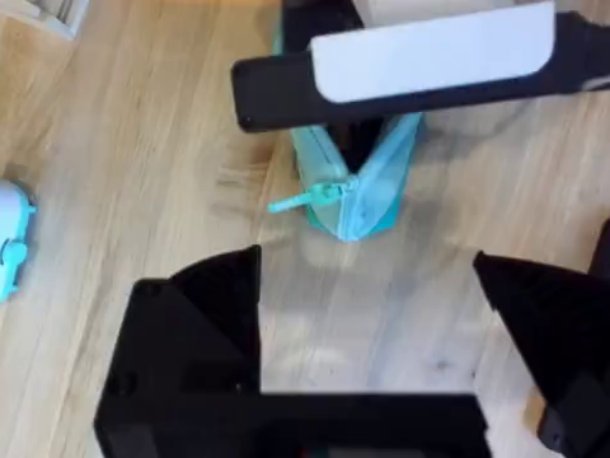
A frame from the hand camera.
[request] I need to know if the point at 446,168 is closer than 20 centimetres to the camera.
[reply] no
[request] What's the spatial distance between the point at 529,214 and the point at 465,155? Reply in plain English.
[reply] approx 7.3 centimetres
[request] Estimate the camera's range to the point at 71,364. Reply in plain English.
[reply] Roughly 45.8 centimetres.
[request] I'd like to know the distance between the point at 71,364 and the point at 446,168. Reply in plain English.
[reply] Roughly 41.5 centimetres.
